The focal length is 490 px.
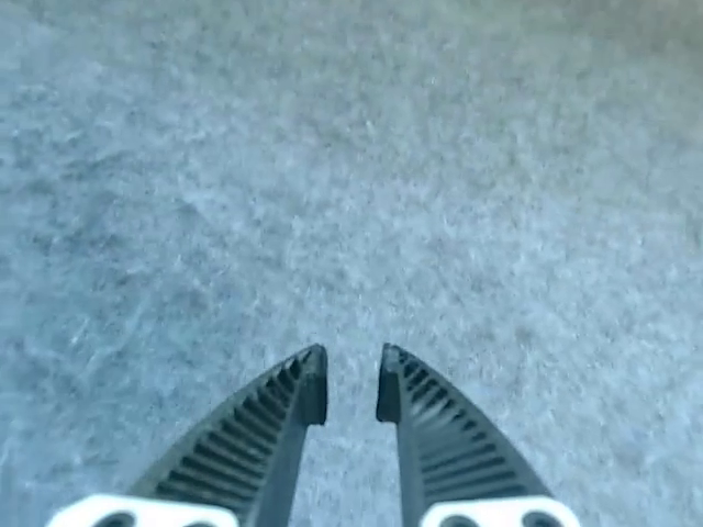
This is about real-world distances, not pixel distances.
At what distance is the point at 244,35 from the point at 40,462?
229 mm

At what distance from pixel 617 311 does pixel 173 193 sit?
0.236 metres

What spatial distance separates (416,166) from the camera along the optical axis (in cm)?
27.3

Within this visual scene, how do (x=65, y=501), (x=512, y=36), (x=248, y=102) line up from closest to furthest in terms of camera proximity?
(x=65, y=501)
(x=248, y=102)
(x=512, y=36)

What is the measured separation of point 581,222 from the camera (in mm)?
284

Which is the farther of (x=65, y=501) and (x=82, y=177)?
(x=82, y=177)

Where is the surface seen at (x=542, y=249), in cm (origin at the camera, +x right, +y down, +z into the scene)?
(9.6, -0.8, 27.1)

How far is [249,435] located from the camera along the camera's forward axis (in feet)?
0.339

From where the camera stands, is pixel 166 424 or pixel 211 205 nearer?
pixel 166 424

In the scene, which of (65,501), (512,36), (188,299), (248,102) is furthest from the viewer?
(512,36)

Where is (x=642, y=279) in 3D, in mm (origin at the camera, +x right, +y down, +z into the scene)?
(155, 9, 278)

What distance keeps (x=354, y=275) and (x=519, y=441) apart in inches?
4.26

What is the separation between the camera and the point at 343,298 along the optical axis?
0.236m

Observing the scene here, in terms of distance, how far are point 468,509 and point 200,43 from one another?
0.272 meters

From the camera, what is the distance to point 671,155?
0.322 metres

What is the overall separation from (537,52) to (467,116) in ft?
0.268

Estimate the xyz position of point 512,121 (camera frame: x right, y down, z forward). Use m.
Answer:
(0.089, -0.086, 0.301)

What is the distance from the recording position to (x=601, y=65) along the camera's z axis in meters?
0.337

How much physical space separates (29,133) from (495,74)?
10.17 inches

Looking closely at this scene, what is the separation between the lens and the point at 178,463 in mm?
92

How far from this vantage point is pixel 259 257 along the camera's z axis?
0.234 m

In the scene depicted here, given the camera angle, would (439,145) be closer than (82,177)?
No

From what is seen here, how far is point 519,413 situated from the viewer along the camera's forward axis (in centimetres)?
23.3
